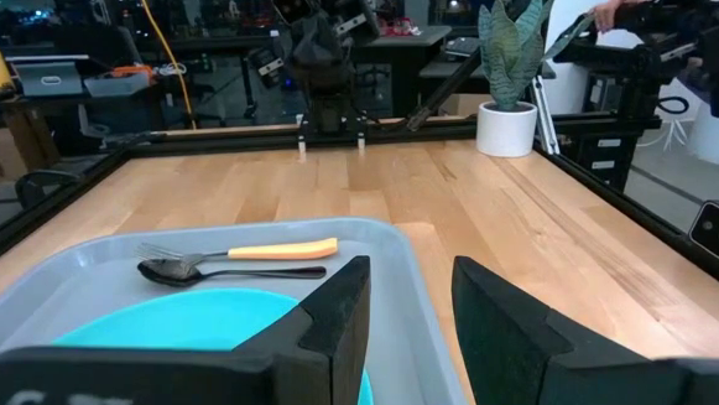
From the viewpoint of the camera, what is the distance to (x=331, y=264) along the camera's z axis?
407 mm

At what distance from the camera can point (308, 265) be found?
40.7 centimetres

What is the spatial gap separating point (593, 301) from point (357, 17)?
0.446 meters

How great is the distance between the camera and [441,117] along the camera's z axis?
82.4 cm

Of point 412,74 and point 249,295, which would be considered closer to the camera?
point 249,295

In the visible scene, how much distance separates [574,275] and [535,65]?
400mm

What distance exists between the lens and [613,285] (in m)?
0.361

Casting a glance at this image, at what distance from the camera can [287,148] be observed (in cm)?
76.6

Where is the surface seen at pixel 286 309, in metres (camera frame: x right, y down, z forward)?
(-0.057, 0.084, 0.318)

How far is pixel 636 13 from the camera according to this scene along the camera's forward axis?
64.8cm

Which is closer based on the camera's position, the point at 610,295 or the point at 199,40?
the point at 610,295

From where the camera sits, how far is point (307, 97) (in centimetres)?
71.1

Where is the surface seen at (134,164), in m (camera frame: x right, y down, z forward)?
(-0.396, -0.067, 0.716)

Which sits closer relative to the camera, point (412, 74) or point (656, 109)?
point (656, 109)

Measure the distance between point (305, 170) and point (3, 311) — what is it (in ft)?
1.334

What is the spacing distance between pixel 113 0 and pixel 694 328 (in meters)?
3.528

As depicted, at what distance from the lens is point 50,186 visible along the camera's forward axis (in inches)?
22.79

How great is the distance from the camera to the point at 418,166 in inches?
25.79

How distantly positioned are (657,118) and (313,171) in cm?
71.2

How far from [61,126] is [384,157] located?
9.636 feet

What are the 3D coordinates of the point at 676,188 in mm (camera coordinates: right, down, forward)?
(1678, -72, 2042)

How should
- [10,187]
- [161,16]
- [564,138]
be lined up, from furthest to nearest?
[161,16] > [10,187] > [564,138]

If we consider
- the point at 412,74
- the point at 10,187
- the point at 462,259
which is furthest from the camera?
the point at 10,187
